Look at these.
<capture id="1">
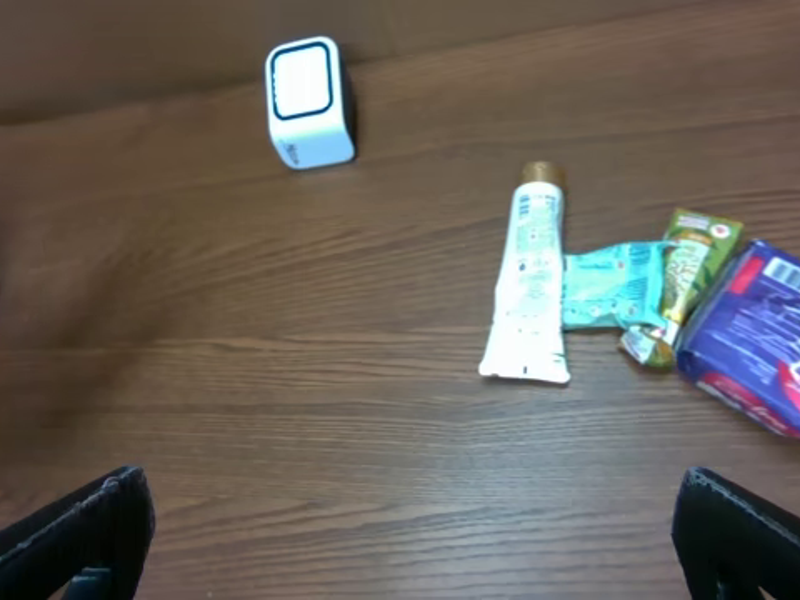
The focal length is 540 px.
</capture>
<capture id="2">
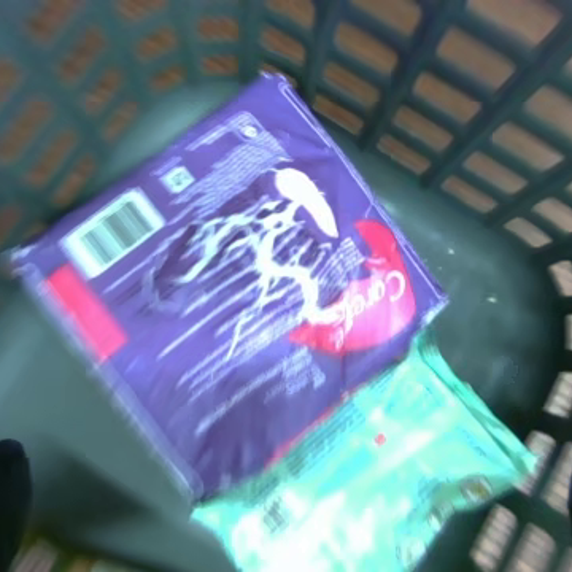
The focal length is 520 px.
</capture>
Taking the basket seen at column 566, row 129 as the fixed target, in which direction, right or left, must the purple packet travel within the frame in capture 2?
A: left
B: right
B: right
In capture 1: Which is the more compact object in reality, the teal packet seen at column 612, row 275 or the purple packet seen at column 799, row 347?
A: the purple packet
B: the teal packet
B: the teal packet
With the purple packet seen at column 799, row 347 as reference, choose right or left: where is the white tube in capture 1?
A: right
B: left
B: left
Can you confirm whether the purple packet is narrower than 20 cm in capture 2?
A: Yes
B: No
A: Yes
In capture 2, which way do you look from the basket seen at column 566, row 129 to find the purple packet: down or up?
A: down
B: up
A: down
